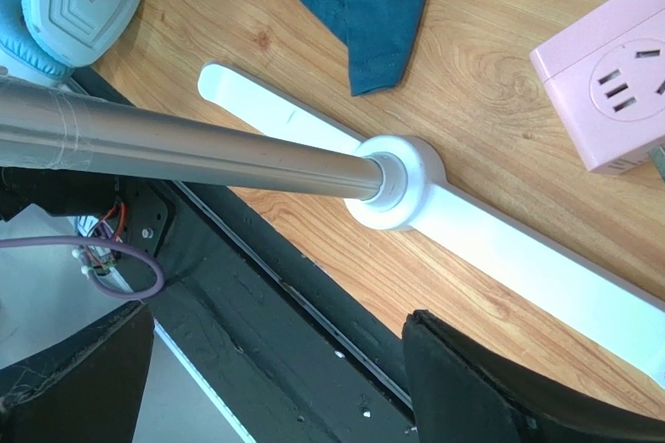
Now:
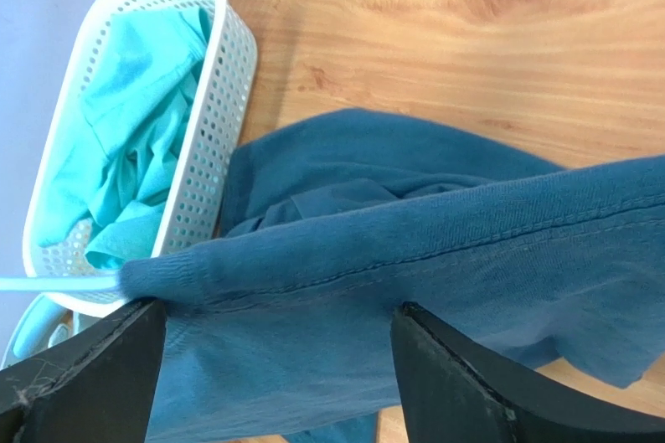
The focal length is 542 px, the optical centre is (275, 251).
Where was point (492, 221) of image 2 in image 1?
out of view
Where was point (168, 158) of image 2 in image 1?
out of view
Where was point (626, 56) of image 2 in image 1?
out of view
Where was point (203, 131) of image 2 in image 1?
out of view
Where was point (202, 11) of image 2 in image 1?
out of view
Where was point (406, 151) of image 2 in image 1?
out of view
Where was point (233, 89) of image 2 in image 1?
out of view
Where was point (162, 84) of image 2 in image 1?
out of view
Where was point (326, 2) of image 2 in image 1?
out of view
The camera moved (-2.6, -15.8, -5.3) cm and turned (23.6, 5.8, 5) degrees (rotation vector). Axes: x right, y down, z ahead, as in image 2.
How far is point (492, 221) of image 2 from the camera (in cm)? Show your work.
Match in image 1: out of view, so can't triangulate
Depth ≈ 13.0 cm
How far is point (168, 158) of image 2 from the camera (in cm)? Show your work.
Match in image 1: out of view, so can't triangulate
Depth ≈ 51.2 cm
